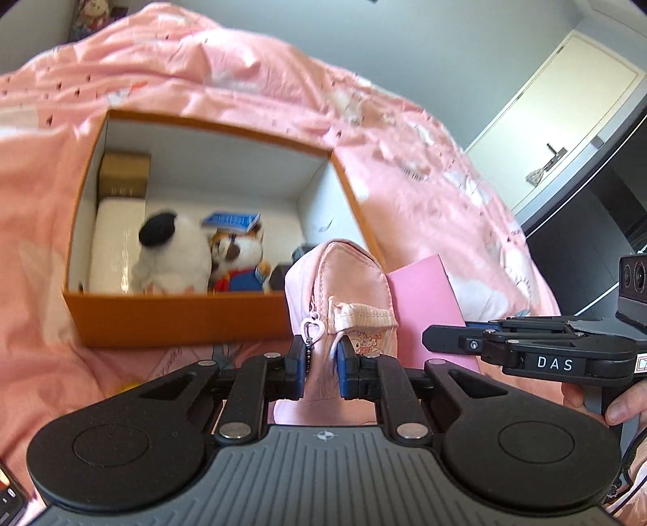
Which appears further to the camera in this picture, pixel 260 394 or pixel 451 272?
pixel 451 272

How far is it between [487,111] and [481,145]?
31.4 cm

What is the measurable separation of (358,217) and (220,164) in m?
0.185

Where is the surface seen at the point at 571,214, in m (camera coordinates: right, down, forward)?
(1.757, -0.391, 1.567)

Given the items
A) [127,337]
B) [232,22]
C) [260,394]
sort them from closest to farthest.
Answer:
[260,394], [127,337], [232,22]

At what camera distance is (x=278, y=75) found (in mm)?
579

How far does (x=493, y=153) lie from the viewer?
2.117 metres

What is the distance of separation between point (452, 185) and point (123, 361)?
3.144 feet

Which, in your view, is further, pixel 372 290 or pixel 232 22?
pixel 232 22

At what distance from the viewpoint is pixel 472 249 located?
0.465 metres

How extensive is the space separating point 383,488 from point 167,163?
37.5 cm

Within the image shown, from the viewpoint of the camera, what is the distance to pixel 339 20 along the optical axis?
1.436 meters

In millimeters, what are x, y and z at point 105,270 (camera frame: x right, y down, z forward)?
(-204, 1, 228)

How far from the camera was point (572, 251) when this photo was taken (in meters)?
1.540

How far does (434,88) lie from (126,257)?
237.8cm

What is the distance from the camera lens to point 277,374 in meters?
0.101

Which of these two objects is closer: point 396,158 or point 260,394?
point 260,394

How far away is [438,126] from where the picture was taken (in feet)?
4.243

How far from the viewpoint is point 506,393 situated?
68 mm

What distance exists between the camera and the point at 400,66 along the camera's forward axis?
1735 millimetres

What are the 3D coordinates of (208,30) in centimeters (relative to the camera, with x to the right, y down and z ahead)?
(-31.1, -64.9, 58.3)

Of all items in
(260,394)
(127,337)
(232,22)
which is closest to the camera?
(260,394)

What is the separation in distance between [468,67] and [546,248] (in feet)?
4.867
